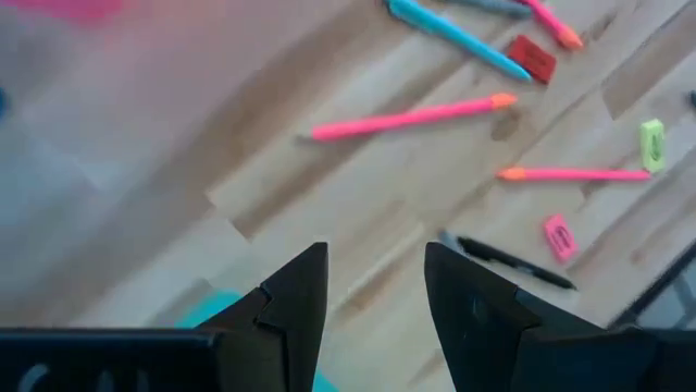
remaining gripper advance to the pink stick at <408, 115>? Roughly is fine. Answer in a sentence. Along the tool axis, the pink stick at <408, 115> sits beyond the tool tip by 0.18 m.
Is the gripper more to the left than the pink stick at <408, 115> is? yep
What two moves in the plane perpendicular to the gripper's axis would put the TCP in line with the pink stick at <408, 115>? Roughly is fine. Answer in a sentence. The alignment correction needed for the pink stick at <408, 115> in the gripper's own frame is 0.03 m to the right and 0.02 m up.
